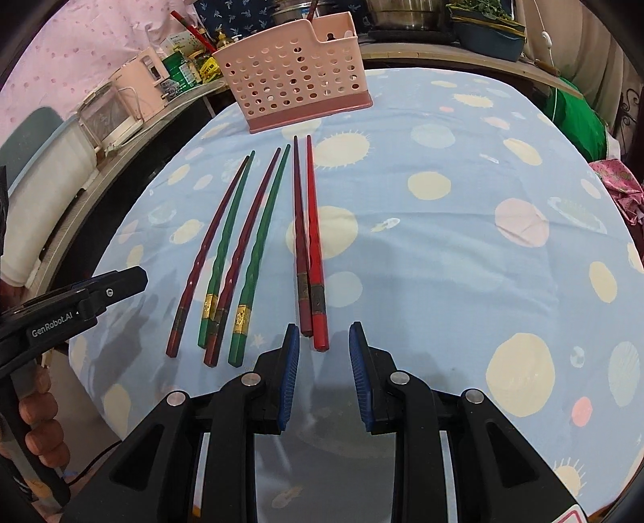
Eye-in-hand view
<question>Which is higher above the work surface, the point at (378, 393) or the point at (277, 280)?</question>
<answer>The point at (378, 393).</answer>
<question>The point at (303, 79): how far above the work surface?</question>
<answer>0.059 meters.</answer>
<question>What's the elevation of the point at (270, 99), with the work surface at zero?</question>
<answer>0.042 meters.</answer>
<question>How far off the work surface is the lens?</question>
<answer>0.130 meters.</answer>
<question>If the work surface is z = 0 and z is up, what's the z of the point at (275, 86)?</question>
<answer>0.059 meters.</answer>
